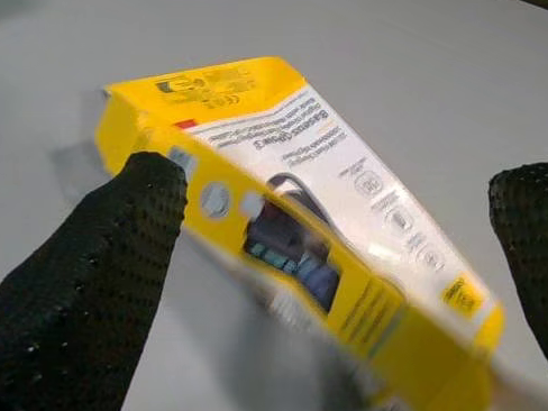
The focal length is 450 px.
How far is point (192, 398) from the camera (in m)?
0.162
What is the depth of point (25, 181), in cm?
20.3
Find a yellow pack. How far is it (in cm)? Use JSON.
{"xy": [240, 139], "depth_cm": 21.7}
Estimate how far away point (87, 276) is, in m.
0.061
